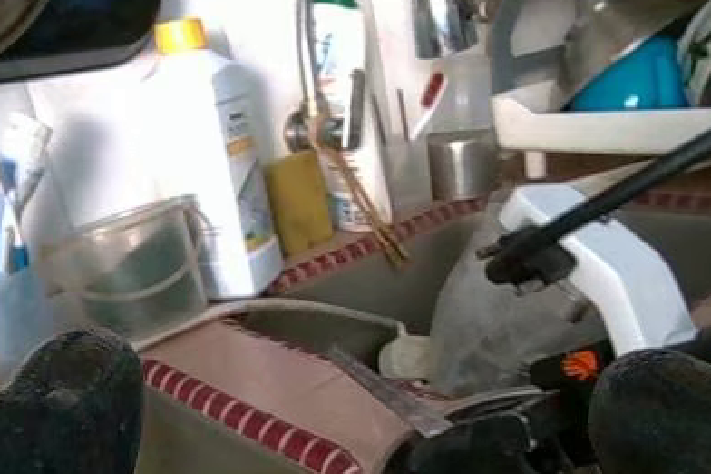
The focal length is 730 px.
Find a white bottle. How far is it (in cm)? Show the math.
Location: (207, 129)
Opposite edges: (185, 19), (233, 298)
Size in the image = √((233 − 185)² + (298 − 19)²) = 283 px
Real size ≈ 22.7 cm
Distance from the camera = focal length × real size / size in the image = 730 × 22.7 / 283 = 58.6 cm
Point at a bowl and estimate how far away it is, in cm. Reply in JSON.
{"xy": [633, 13], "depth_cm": 77.8}
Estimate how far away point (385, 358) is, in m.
0.731
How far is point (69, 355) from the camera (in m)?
0.090
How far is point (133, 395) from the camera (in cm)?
9.8
